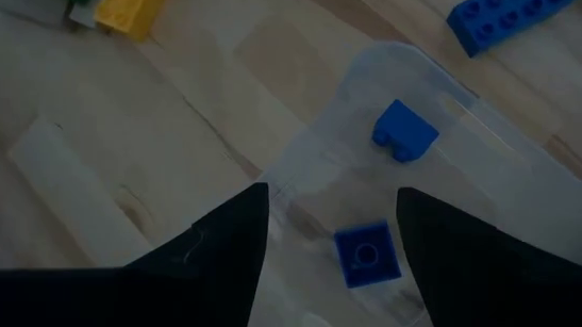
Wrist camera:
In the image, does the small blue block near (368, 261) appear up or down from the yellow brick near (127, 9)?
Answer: down
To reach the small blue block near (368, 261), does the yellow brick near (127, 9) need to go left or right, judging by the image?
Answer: right
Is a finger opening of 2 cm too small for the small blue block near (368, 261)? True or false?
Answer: True
